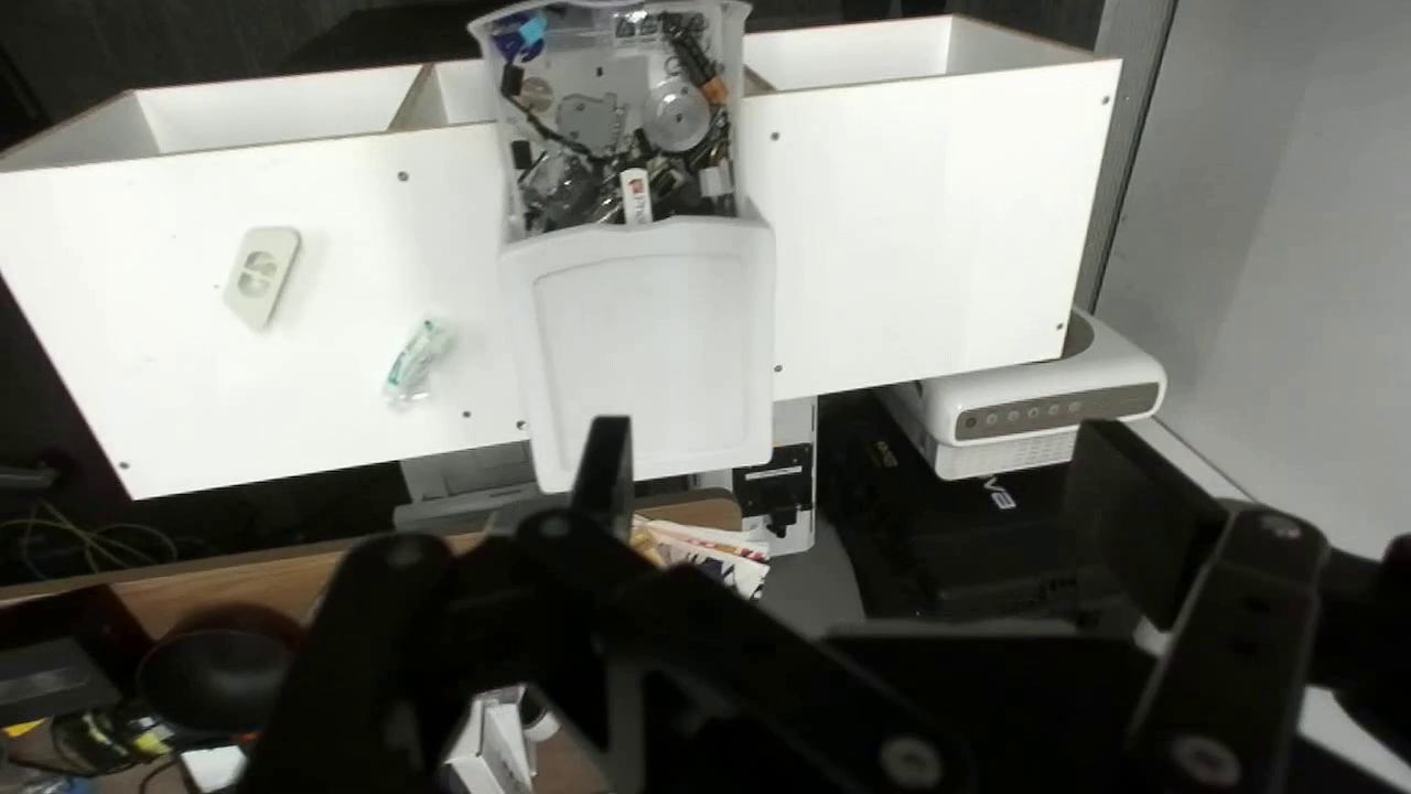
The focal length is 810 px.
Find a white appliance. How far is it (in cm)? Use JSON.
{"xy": [987, 420], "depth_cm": 123.4}
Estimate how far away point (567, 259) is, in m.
0.489
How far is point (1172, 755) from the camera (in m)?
0.068
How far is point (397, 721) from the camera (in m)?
0.081
